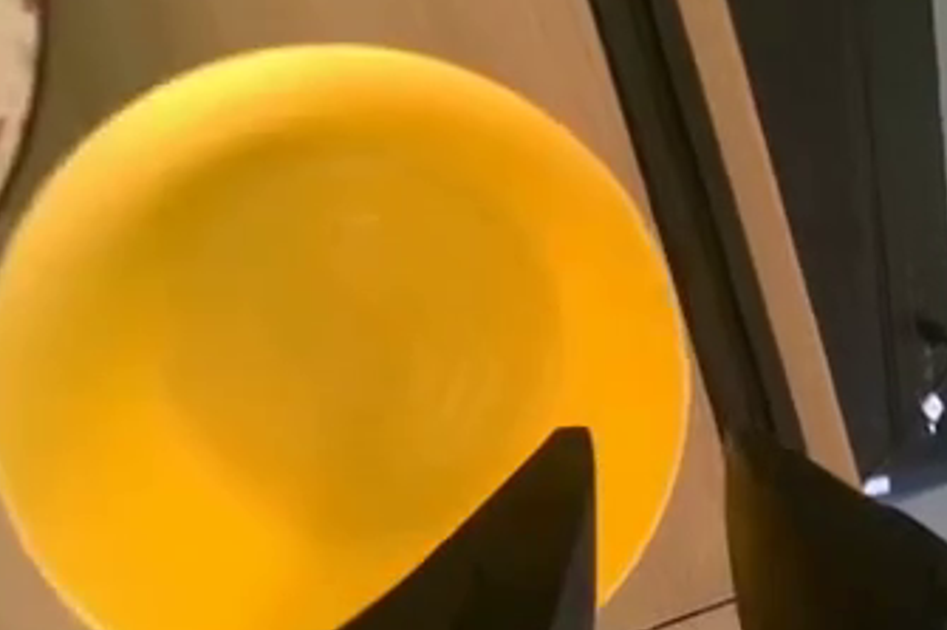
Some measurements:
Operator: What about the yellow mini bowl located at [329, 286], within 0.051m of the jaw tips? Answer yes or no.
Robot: No
